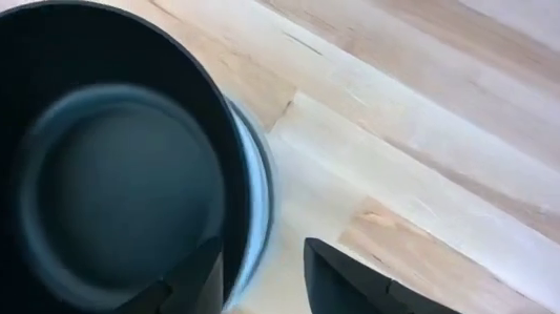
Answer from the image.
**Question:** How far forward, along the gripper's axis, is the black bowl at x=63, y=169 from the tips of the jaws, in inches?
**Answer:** 4.2

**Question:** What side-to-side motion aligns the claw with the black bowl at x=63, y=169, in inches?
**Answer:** left by 4.6

